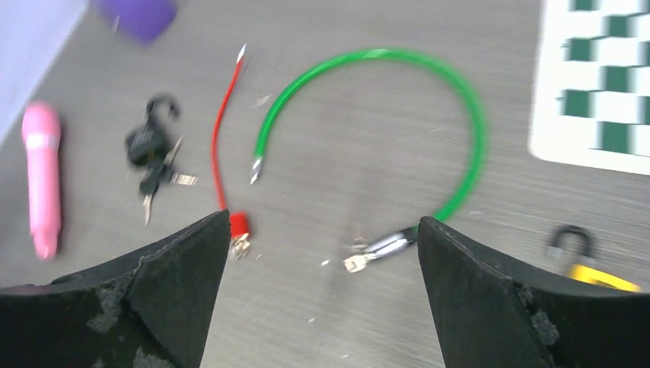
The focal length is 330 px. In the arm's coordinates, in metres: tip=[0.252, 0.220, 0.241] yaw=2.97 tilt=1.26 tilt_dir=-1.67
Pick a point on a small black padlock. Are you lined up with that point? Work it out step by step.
Small black padlock: at (147, 142)
Where the gripper would land if it went straight down: (371, 275)
Error right in the image ≈ -0.290 m
Error up in the image ≈ 0.175 m
Image right, in the arm's axes = (cos(yaw), sin(yaw)) = (cos(2.97), sin(2.97)) = (-0.985, 0.171)
Image up, in the arm's axes = (-sin(yaw), cos(yaw)) = (-0.171, -0.985)
Move = error right × image right + error up × image up = -0.290 × (-0.985, 0.171) + 0.175 × (-0.171, -0.985) = (0.256, -0.222) m
Goal = tip + move = (0.252, 0.220) + (0.256, -0.222) = (0.508, -0.002) m
Length of the move = √(0.256² + (-0.222)²) = 0.339 m
Lined up (within 0.02 m)? 0.339 ≥ 0.02, so no
